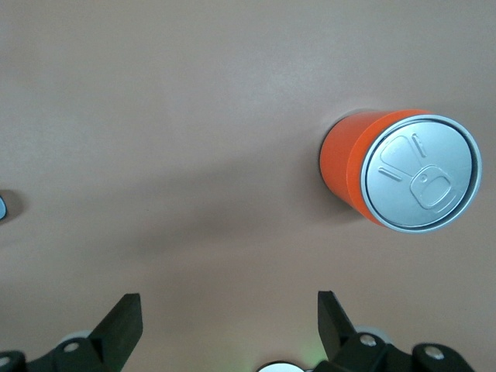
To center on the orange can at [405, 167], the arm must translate right.
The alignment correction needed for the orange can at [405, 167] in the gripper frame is 0.22m right and 0.06m up.
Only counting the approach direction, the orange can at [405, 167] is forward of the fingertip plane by 0.25m.
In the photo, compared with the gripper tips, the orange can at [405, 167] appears higher.
